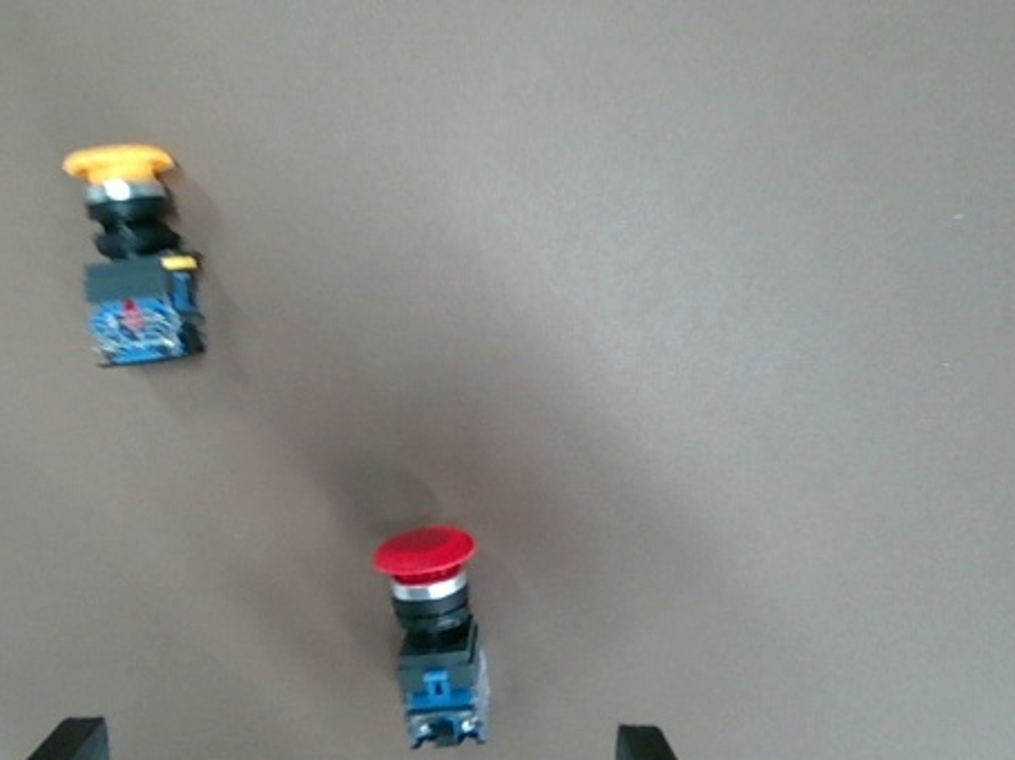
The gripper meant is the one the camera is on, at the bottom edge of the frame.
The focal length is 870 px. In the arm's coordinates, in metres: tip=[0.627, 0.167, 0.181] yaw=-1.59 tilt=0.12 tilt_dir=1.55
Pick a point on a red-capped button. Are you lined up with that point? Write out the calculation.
Red-capped button: pixel (424, 556)
Going straight down, the gripper lands at: (446, 544)
Error right in the image ≈ -0.008 m
Error up in the image ≈ -0.003 m
Image right, in the arm's axes = (cos(yaw), sin(yaw)) = (cos(-1.59), sin(-1.59)) = (-0.019, -1.000)
Image up, in the arm's axes = (-sin(yaw), cos(yaw)) = (1.000, -0.019)
Move = error right × image right + error up × image up = -0.008 × (-0.019, -1.000) + (-0.003) × (1.000, -0.019) = (-0.003, 0.008) m
Goal = tip + move = (0.627, 0.167) + (-0.003, 0.008) = (0.624, 0.175) m
Distance to move = √((-0.003)² + 0.008²) = 0.009 m
Lined up (within 0.02 m)? 0.009 < 0.02, so yes
